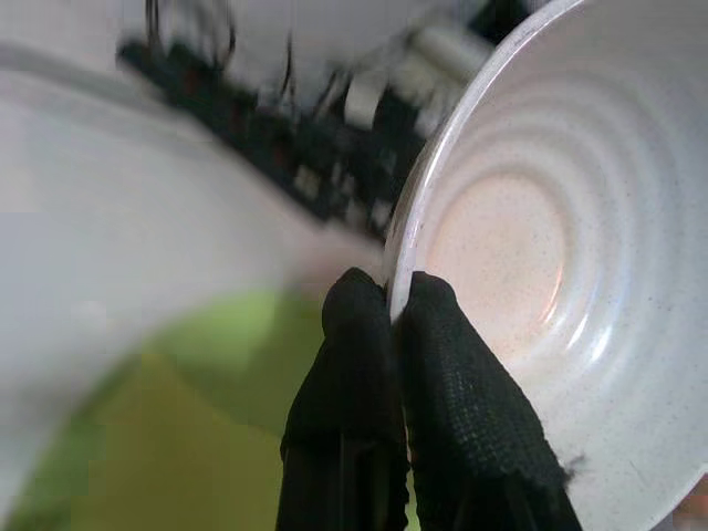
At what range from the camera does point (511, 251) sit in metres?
0.157

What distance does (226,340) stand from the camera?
0.746 ft

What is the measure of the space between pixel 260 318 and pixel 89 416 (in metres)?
0.111

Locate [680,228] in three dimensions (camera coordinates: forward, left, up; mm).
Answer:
(164, -119, 15)

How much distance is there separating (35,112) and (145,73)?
13.8 cm

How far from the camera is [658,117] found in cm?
14.4

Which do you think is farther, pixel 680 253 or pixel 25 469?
pixel 680 253

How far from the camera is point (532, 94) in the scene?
0.126 m

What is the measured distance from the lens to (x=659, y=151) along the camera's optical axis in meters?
0.152

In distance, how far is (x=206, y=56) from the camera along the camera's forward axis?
506 millimetres

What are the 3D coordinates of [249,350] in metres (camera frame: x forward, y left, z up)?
(0.233, 0.056, -0.043)

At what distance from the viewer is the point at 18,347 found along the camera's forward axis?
0.162m

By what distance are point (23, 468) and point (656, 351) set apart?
219 millimetres

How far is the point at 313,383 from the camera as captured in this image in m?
0.066

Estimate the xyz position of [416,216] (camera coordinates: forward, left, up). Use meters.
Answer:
(0.081, -0.011, 0.009)

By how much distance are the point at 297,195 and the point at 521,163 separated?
0.285m

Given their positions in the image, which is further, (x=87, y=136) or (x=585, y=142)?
(x=87, y=136)

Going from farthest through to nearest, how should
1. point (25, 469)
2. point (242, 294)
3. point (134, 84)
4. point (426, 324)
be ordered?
1. point (134, 84)
2. point (242, 294)
3. point (25, 469)
4. point (426, 324)

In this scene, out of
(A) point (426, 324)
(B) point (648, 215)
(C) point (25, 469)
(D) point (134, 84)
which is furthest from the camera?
(D) point (134, 84)

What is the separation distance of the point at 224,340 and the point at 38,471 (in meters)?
0.097

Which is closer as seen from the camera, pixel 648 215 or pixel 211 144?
pixel 648 215

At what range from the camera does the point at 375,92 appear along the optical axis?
1.914 feet

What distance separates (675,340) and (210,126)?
375 mm
